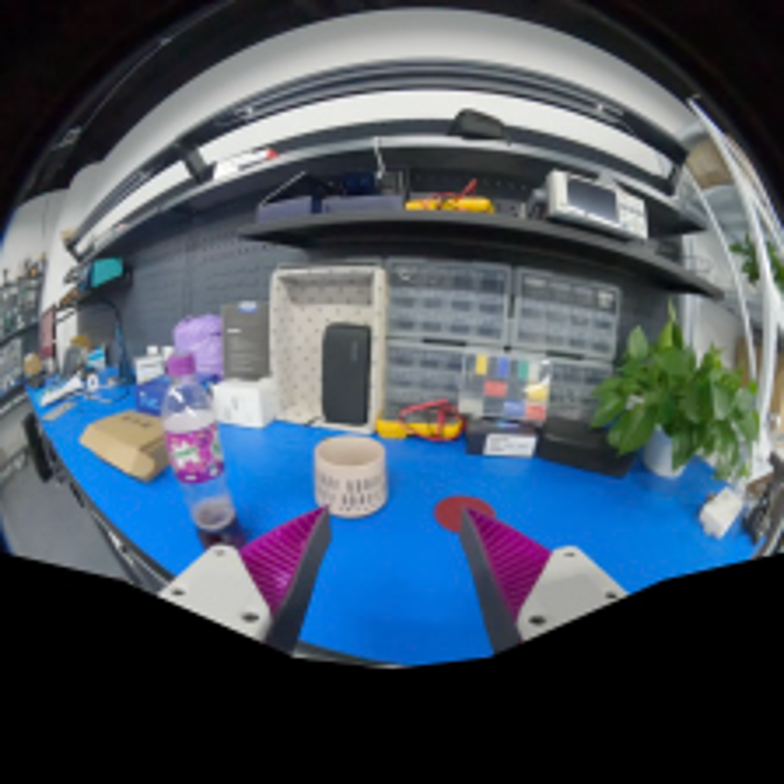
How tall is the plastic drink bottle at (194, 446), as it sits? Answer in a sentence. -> It's 22.9 cm tall.
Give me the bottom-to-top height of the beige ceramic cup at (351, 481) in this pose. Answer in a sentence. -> I'd say 8.7 cm.
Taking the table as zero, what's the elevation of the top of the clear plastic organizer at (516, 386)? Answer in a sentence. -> It reaches 17.7 cm.
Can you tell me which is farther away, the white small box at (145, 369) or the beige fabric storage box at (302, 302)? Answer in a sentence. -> I think the white small box.
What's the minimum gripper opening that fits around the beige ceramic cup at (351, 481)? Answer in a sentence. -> It's about 9.0 cm across.
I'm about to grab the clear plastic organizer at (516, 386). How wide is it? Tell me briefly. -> About 13.2 cm.
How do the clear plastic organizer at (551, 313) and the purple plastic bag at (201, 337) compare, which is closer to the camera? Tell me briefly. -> Should be the clear plastic organizer.
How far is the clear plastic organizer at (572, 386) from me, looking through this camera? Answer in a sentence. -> It's 63.3 cm away.
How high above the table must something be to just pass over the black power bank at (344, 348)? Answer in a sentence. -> Its top is 21.6 cm up.
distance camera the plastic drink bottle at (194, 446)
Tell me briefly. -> Maybe 23.4 cm.
